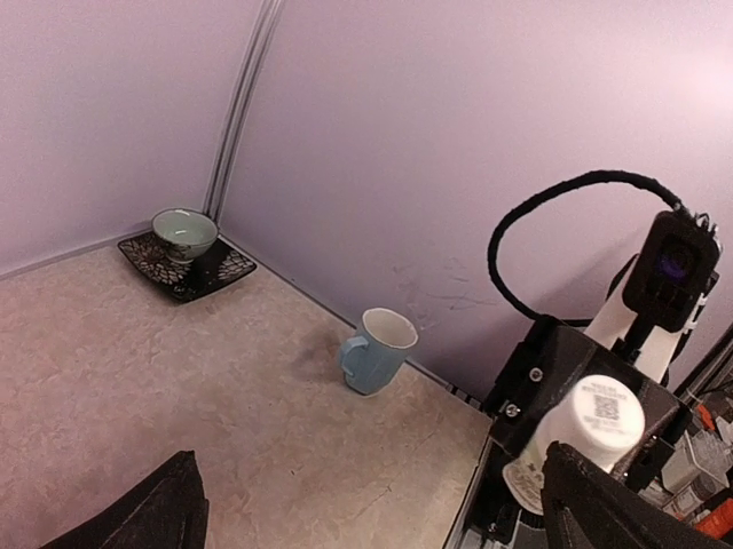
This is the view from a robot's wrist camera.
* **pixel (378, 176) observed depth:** 700mm
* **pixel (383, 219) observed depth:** 721mm
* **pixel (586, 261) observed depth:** 576mm
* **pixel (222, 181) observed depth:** 850mm
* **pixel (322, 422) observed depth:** 510mm
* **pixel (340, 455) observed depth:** 474mm
